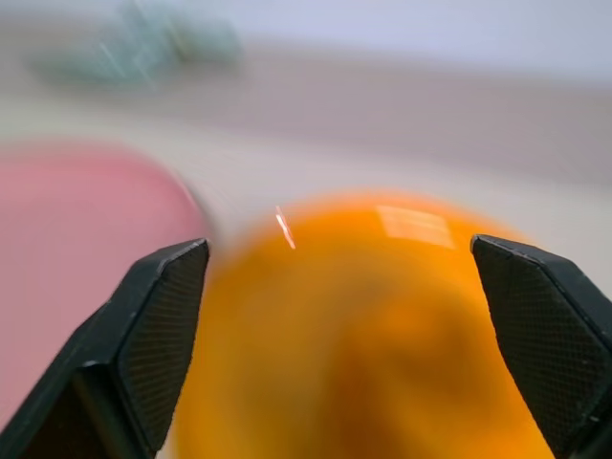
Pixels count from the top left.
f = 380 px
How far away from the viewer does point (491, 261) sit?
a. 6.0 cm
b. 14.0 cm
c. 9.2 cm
c.

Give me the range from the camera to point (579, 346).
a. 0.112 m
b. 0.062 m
b.

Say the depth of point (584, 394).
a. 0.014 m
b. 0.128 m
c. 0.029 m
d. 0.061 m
d.

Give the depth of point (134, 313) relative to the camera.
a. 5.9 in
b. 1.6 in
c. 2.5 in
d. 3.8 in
c.

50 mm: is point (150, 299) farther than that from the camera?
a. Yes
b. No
a.

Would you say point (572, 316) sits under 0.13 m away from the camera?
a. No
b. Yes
b.

